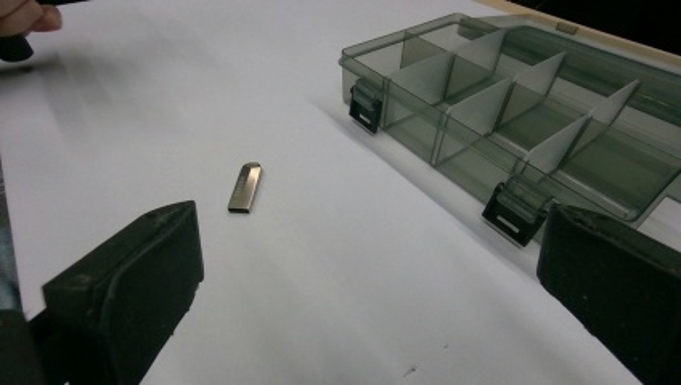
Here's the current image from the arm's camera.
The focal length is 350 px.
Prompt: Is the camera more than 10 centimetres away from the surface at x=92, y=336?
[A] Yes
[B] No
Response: B

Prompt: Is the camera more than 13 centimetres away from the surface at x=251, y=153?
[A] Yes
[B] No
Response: A

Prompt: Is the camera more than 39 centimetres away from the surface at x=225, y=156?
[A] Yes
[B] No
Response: B

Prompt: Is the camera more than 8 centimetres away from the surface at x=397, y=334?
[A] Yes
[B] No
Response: A

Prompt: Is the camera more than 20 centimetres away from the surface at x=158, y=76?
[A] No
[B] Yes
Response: B

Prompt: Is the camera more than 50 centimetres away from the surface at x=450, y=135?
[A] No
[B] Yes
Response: A

